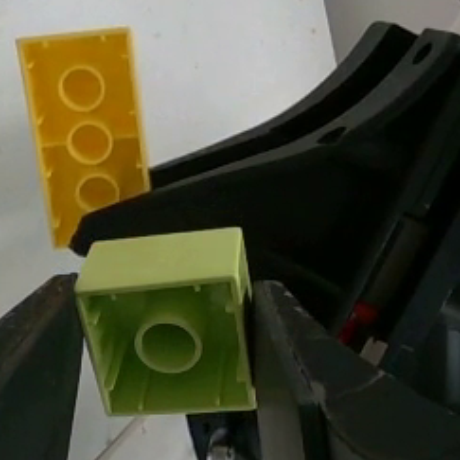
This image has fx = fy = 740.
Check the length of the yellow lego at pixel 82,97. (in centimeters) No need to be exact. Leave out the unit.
5
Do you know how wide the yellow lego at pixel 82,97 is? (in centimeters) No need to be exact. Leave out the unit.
3
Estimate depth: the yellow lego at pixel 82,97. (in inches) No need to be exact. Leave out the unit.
8
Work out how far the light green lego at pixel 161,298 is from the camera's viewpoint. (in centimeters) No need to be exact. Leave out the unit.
15
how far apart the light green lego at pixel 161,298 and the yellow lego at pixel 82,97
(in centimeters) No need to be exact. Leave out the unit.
8
